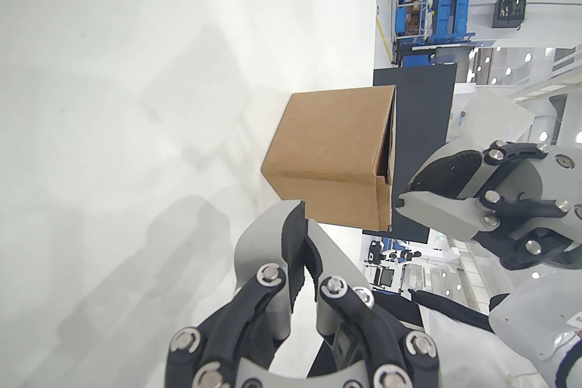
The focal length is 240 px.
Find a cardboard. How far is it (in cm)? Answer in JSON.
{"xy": [331, 154], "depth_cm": 16.0}
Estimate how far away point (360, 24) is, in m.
0.362
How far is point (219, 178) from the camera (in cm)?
13.8
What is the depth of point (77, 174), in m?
0.076
